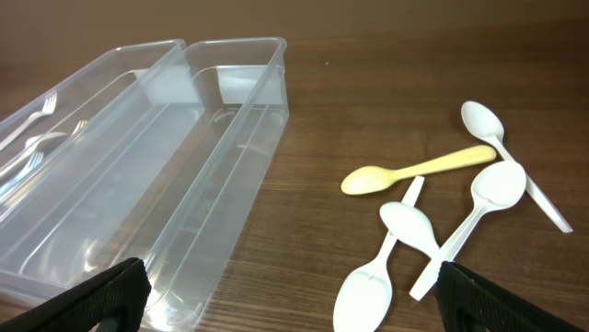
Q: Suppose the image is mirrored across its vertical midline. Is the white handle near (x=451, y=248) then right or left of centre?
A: left
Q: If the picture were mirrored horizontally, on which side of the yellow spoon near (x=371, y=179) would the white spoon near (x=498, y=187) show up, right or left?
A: left
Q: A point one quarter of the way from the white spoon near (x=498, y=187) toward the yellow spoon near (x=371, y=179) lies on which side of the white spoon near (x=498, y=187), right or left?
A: left
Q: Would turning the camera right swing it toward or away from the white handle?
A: toward
